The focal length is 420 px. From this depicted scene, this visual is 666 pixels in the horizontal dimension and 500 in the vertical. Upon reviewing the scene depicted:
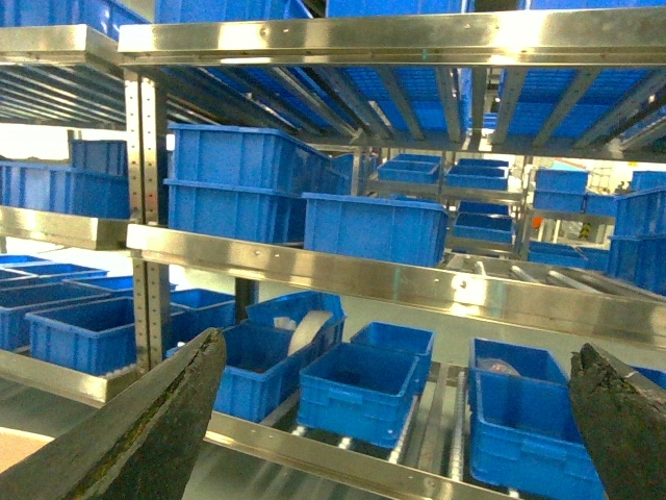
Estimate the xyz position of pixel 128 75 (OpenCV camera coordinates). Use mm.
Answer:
(-670, -569, 1276)

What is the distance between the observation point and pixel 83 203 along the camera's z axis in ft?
4.39

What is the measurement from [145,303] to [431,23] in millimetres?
1227

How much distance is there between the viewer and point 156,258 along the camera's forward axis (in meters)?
1.23

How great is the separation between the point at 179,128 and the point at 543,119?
4.194ft

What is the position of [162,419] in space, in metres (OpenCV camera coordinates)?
(-0.032, 0.028, 0.073)

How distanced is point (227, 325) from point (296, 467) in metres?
1.07

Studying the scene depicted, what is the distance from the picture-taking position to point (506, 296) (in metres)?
0.93

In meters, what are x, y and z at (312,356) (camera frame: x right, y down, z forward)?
(-0.124, 0.382, 1.625)

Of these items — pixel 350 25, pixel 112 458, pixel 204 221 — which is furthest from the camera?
pixel 204 221

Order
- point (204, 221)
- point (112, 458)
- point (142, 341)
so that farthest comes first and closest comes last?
point (142, 341), point (204, 221), point (112, 458)

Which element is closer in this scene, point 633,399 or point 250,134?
point 633,399

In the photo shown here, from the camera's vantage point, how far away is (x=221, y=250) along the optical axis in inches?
45.34

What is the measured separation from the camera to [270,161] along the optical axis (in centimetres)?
111.1

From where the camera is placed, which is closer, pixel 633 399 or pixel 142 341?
pixel 633 399

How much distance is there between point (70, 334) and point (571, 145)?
80.99 inches

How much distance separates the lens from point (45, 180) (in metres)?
1.33

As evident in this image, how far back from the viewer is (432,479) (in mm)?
1084

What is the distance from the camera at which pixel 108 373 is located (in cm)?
147.1

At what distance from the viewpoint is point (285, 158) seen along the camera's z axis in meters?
1.15

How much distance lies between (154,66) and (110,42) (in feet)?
0.58

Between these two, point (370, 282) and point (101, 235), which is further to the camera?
point (101, 235)

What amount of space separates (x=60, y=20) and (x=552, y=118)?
5.062 ft
